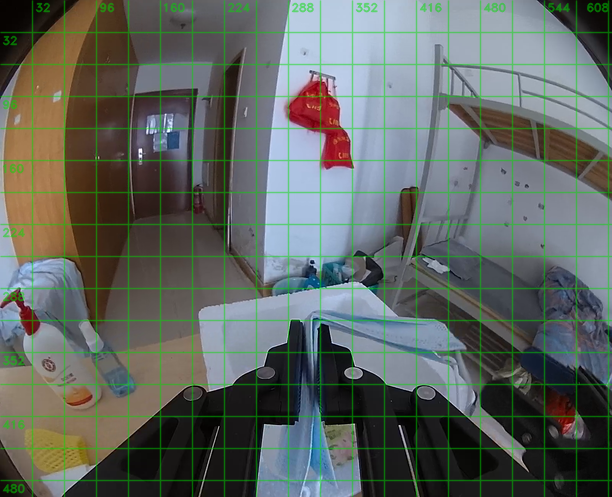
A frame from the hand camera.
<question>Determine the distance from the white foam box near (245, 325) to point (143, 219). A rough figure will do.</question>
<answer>3.8 m.</answer>
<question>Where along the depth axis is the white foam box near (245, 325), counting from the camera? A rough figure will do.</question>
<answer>0.2 m.</answer>
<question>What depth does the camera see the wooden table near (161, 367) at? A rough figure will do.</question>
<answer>0.3 m.</answer>
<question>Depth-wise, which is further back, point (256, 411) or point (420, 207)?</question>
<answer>Point (420, 207).</answer>
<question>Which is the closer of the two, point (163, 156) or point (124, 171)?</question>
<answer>Point (124, 171).</answer>
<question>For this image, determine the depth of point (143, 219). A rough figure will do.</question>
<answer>3.0 m.</answer>
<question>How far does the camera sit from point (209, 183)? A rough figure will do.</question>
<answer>2.8 m.</answer>
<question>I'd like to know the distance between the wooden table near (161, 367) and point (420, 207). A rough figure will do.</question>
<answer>1.3 m.</answer>
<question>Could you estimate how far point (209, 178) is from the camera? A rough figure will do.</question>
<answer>2.7 m.</answer>
